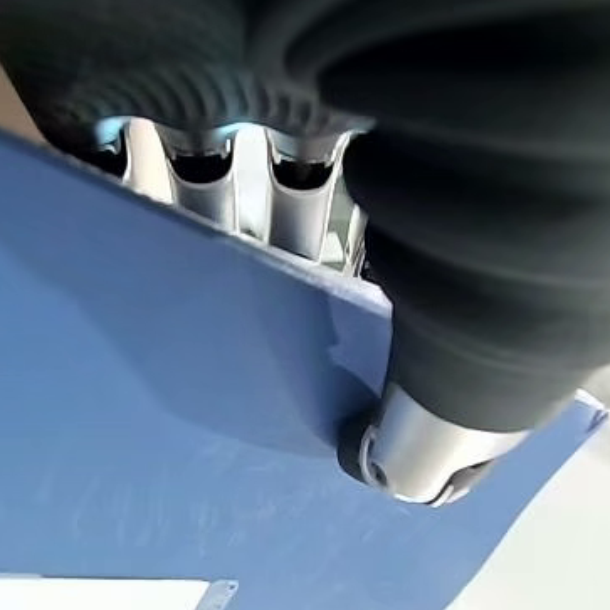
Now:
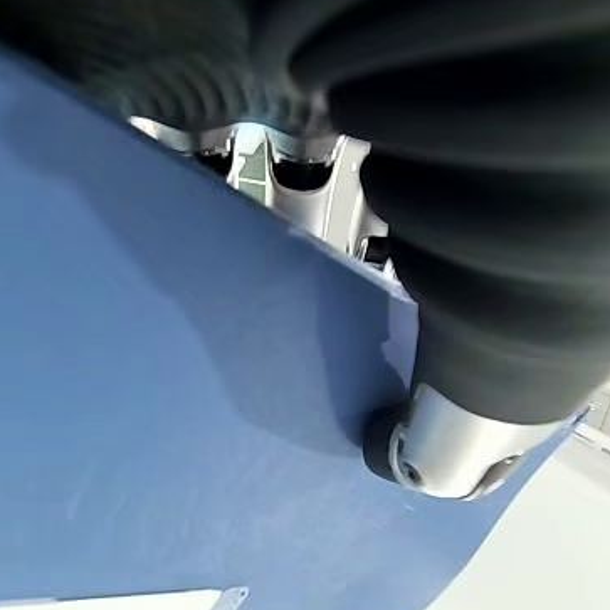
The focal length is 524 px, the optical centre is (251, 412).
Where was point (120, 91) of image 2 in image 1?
on the gripper
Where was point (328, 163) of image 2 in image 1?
on the gripper
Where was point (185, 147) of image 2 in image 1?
on the gripper
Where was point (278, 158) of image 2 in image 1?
on the gripper
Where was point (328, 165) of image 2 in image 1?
on the gripper
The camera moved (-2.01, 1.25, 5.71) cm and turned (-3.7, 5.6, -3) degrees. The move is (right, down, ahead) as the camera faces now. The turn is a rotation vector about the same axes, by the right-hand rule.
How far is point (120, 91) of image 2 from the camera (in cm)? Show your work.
Same point in image 1: it moves with the camera, so can't triangulate
Estimated depth ≈ 7.2 cm
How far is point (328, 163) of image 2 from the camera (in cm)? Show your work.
Same point in image 1: it moves with the camera, so can't triangulate
Estimated depth ≈ 11.8 cm
